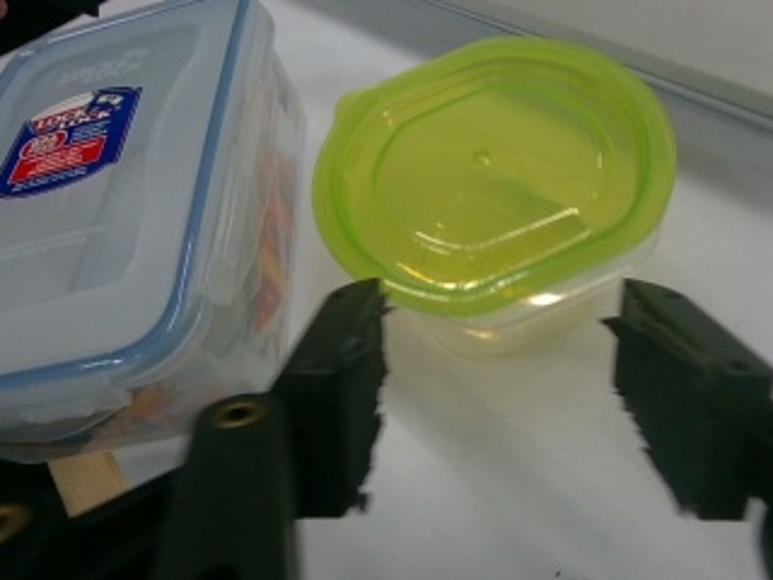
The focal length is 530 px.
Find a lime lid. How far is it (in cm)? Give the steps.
Position in the image: (496, 170)
Edge pixels: (328, 242), (657, 104)
Apparent span = sqrt((657 - 328)^2 + (242 - 104)^2) = 357 px
Actual span: about 10.4 cm
Distance = focal length * actual span / apparent span = 530 * 10.4 / 357 = 15.4 cm
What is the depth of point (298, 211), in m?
0.25
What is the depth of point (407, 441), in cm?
17.8
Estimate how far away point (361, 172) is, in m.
0.17
